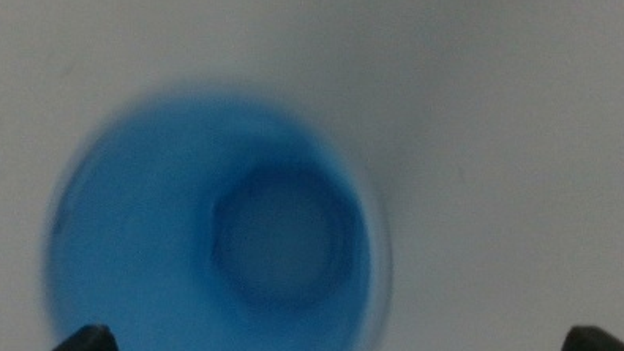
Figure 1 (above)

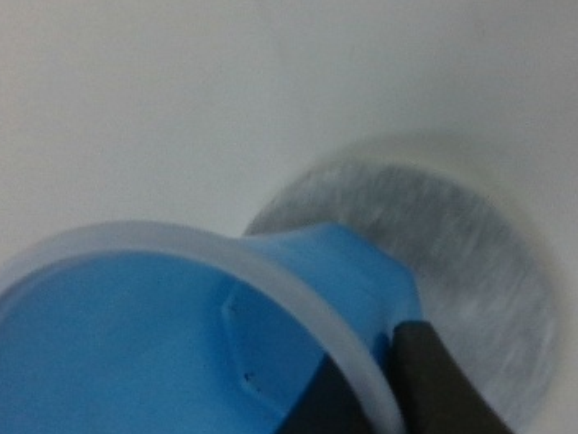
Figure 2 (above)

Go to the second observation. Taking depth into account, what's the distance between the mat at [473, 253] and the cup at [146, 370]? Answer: Roughly 3.4 inches.
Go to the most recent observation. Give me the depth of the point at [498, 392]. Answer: Roughly 7.4 inches.
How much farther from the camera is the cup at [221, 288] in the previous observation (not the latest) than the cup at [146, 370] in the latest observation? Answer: 1.6 inches.
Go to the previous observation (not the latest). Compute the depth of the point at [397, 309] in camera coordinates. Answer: Roughly 8.3 inches.
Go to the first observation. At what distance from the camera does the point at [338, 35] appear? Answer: Roughly 8.5 inches.
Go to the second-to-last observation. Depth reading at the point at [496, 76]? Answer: Roughly 8.3 inches.
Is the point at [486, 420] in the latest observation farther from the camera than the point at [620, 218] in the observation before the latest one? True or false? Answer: False.
